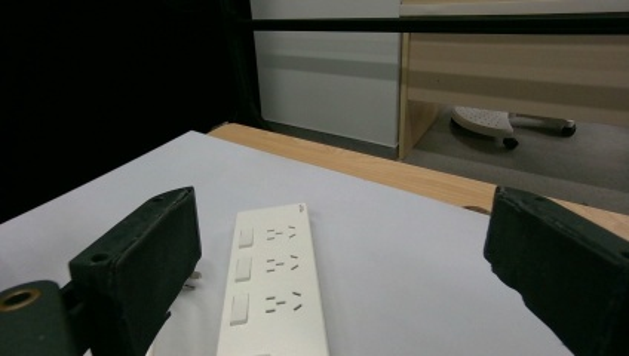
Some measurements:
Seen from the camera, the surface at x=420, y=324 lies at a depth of 0.27 m.
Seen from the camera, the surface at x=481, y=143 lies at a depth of 1.70 m.
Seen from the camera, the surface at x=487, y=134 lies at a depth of 1.68 m.
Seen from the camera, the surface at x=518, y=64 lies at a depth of 1.19 m.
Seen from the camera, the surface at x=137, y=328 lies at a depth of 0.06 m.
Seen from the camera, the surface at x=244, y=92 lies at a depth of 1.50 m.
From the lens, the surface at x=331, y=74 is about 1.62 m away.
